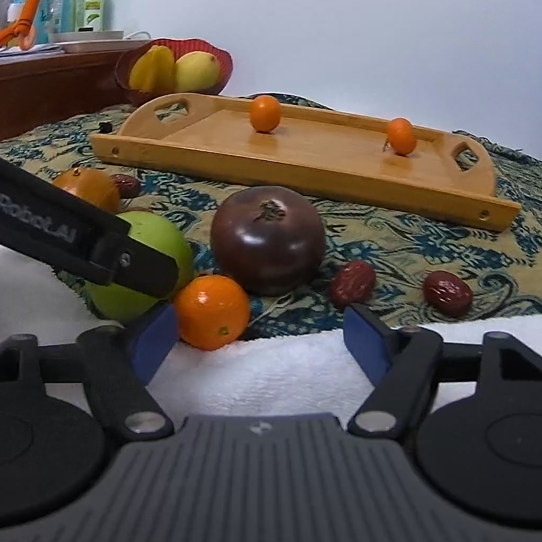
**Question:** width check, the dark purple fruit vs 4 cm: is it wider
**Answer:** Yes

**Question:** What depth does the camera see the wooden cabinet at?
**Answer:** 50.5 cm

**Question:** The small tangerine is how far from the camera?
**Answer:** 17.1 cm

